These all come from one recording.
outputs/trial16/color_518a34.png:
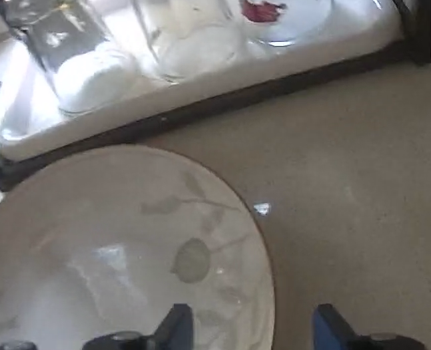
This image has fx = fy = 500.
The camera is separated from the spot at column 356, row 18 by 29 cm.
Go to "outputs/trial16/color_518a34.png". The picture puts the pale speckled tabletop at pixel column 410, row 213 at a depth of 23 cm.
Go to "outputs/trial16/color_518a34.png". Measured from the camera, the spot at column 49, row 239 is 24 cm away.
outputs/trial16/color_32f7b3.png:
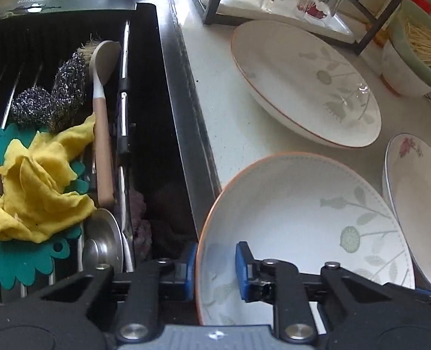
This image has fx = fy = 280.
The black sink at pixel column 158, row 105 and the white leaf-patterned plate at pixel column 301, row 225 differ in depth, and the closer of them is the white leaf-patterned plate.
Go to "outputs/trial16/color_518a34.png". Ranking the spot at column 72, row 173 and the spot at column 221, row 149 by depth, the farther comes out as the spot at column 221, row 149.
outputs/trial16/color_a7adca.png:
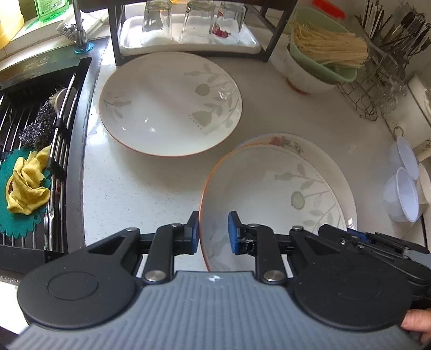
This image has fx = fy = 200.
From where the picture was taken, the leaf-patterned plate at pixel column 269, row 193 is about 23 cm away.
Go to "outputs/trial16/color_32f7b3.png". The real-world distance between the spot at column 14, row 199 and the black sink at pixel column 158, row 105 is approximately 16 cm.
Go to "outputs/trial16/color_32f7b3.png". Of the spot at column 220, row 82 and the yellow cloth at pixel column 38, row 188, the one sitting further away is the spot at column 220, row 82.
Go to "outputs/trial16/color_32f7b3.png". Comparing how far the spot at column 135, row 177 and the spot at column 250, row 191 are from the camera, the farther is the spot at column 135, row 177.
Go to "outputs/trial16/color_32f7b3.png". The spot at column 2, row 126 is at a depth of 25 cm.
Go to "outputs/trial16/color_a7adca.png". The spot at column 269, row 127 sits 29 cm from the camera.
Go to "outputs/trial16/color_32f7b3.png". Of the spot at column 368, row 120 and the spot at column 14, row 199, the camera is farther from the spot at column 368, row 120.
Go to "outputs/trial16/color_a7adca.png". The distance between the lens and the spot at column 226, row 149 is 26 cm.
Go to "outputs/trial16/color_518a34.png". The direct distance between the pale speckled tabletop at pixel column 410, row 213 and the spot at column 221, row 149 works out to 11 cm.
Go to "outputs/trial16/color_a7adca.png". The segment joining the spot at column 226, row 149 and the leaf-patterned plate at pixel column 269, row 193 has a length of 8 cm.
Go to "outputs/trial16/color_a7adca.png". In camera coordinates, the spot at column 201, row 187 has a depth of 24 cm.
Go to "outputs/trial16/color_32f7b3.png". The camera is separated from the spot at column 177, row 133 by 22 cm.
